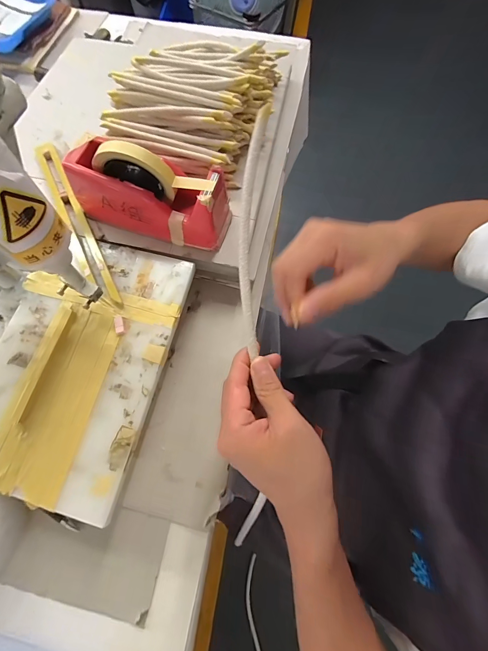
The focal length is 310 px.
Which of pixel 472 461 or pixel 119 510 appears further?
pixel 119 510

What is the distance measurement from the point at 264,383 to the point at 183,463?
190mm

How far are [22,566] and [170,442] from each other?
0.625 ft

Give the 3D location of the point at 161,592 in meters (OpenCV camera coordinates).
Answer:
(-0.092, 0.269, 0.364)

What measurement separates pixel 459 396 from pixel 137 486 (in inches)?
13.48

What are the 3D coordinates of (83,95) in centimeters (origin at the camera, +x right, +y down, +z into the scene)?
(-28.5, -40.6, 47.3)

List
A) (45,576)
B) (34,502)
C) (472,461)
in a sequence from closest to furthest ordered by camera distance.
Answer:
(472,461) < (34,502) < (45,576)

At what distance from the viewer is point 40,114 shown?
45.8 cm

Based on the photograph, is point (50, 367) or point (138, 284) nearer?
point (50, 367)

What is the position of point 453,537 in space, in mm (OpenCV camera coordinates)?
(141, 141, 255)

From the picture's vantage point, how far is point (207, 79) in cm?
37.6

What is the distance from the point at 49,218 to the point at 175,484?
319 millimetres

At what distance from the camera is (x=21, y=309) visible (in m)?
0.37

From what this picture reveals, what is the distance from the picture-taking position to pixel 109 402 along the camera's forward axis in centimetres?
35.4

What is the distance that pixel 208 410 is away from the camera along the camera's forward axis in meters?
0.41

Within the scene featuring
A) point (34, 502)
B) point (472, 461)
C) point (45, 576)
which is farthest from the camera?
point (45, 576)

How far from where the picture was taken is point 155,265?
0.40 m

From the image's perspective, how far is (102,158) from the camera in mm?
319

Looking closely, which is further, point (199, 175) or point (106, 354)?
point (199, 175)

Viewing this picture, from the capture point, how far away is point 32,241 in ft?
0.72

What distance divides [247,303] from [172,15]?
171.7cm

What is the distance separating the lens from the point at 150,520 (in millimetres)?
380

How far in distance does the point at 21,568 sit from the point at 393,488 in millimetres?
388
